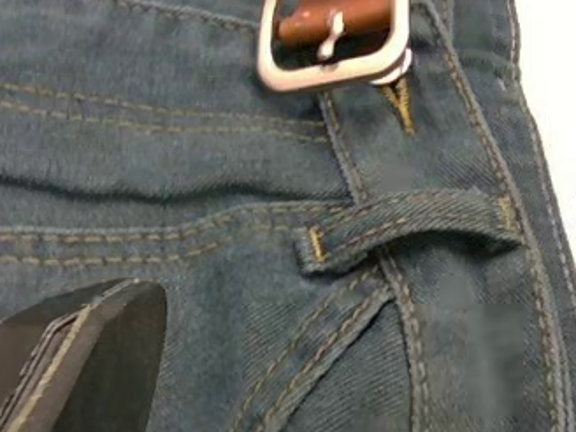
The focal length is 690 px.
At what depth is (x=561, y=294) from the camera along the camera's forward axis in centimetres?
16.0

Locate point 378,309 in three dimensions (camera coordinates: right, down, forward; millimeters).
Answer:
(20, 21, 153)

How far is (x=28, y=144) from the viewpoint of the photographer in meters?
0.18

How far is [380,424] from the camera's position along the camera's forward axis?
0.14 meters

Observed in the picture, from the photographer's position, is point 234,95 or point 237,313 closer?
point 237,313

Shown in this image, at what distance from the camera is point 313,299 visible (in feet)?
0.51

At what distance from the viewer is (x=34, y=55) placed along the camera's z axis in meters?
0.20

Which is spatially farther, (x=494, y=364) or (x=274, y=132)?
(x=274, y=132)

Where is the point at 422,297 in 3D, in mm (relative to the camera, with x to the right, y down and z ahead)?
(31, 19, 156)

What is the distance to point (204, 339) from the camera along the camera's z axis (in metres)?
0.16

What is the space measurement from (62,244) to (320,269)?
0.201 ft

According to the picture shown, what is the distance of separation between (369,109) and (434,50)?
0.092 ft

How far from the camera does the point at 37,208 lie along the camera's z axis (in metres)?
0.17

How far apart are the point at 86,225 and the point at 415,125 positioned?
0.09m

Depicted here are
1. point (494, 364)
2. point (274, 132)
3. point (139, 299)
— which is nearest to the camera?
point (139, 299)

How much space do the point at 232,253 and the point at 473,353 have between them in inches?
2.45

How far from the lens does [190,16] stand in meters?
0.21

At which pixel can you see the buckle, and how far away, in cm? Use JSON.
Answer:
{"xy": [332, 16], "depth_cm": 18.8}
